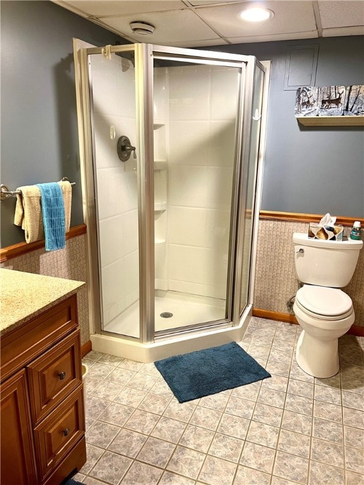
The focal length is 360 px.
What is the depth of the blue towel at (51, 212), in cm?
180.9
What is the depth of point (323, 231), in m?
2.50
